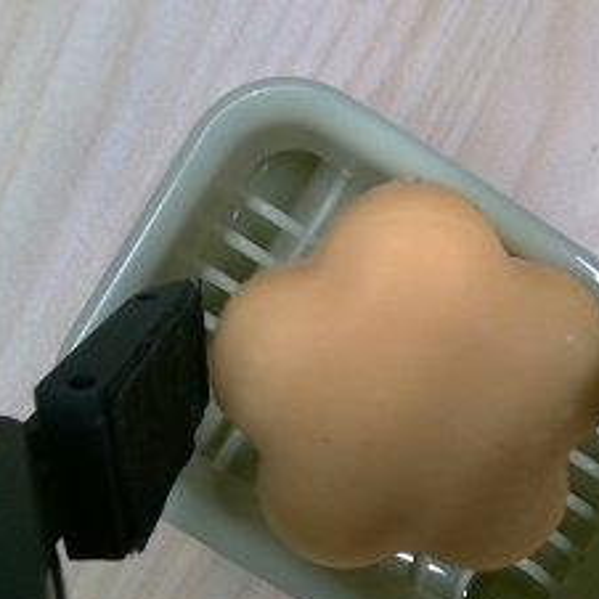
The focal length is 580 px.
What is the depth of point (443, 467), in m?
0.07
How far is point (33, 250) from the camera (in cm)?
13.5
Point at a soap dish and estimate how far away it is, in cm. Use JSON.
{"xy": [290, 147], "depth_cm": 11.4}
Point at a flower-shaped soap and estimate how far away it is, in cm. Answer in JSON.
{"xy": [414, 351], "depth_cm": 7.0}
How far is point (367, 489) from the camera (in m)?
0.07
